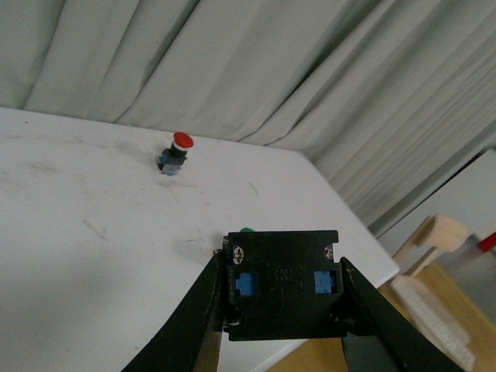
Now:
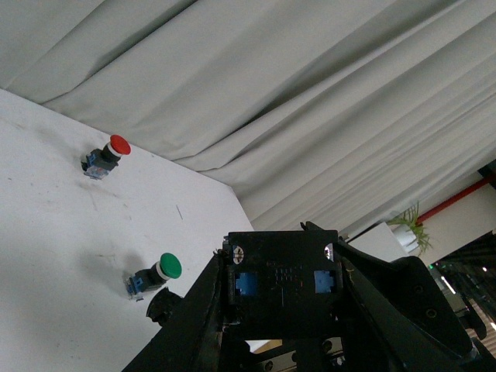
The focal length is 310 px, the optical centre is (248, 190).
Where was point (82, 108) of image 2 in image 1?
[146, 116]
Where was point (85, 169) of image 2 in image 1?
[161, 169]
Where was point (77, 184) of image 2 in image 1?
[158, 184]
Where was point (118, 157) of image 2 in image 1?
[185, 151]
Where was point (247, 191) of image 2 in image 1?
[319, 152]
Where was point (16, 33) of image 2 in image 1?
[78, 70]
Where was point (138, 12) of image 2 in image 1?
[165, 13]
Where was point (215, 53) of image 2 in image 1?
[246, 26]
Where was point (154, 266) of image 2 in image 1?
hidden
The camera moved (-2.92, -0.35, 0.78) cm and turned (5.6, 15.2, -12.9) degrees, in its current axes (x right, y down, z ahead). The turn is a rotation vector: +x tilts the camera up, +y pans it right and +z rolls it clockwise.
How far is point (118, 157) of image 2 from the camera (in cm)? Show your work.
Same point in image 1: (185, 151)
Lens distortion: small
With the camera's turn undone = (185, 151) rotated by (-5.6, -15.2, 12.9) degrees = (102, 155)
Parallax in x = 102 - 118 = -16 px
Pixels from centre = 102 - 248 = -146 px
Depth = (focal length * move right - pixels from centre * move ahead) / parallax = (310 * (-2.92) - (-146) * 0.78) / (-16) = (-905.2 - (-113.88)) / (-16) = -791.32 / (-16) = 49.5 cm
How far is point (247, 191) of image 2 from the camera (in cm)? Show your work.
Same point in image 1: (319, 152)
Lens distortion: small
With the camera's turn undone = (319, 152) rotated by (-5.6, -15.2, 12.9) degrees = (239, 190)
Parallax in x = 239 - 247 = -8 px, too small to triangulate
Depth ≈ 103.8 cm
